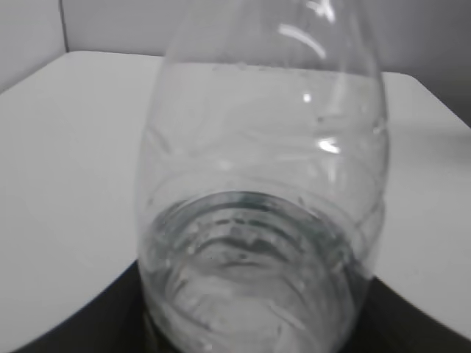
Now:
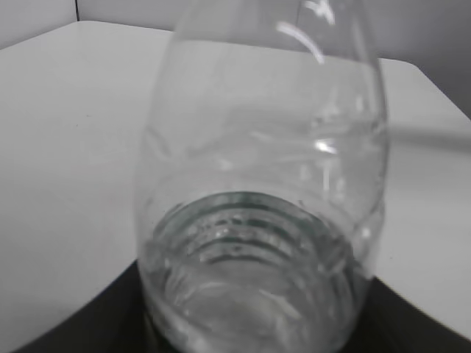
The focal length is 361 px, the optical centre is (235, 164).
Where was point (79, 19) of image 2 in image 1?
[68, 50]
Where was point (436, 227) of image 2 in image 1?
out of view
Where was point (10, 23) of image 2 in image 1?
[2, 67]
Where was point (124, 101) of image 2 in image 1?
[142, 154]
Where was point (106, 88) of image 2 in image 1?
[120, 138]
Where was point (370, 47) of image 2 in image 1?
[370, 63]
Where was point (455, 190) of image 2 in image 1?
out of view
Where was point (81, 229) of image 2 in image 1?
hidden
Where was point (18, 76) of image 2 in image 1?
[22, 131]
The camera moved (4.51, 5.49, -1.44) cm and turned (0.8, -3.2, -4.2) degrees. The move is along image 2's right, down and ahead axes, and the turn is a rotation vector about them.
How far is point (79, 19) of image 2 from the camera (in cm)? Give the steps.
Same point in image 1: (68, 50)
Lens distortion: small
Corrected for the turn = (68, 50) rotated by (-0.8, 3.2, 4.2) degrees = (101, 47)
Shift in y = 47 - 19 = 28 px
Pixels from centre = 47 - 164 = -117 px
Depth = (focal length · move down - pixels from centre · move ahead) / shift = (361 · 5.49 - (-117) · (-1.44)) / 28 = (1981.89 - 168.48) / 28 = 1813.41 / 28 = 64.8 cm
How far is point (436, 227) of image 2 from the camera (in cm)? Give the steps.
Same point in image 1: out of view, so can't triangulate
Depth by eye ≈ 25.1 cm
